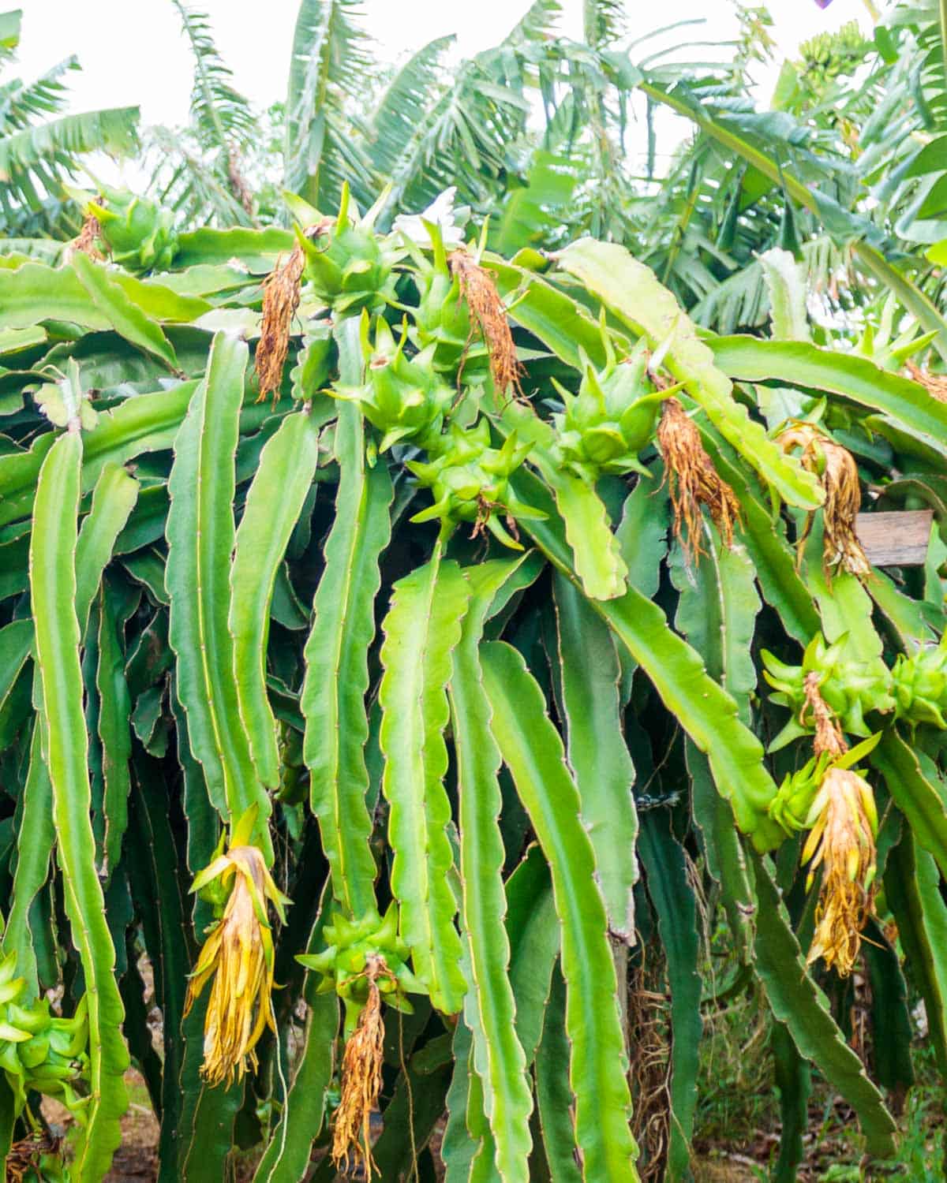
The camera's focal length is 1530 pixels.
- more distant: the wooden post or the yellow wilted flower at pixel (x=237, y=958): the wooden post
- grip width for the wooden post: 5 centimetres
- gripper opening for the brown dried flower at pixel (x=840, y=866): 6 centimetres
- camera depth of the brown dried flower at pixel (x=840, y=866): 119 centimetres
- the brown dried flower at pixel (x=840, y=866) measured length: 16 centimetres
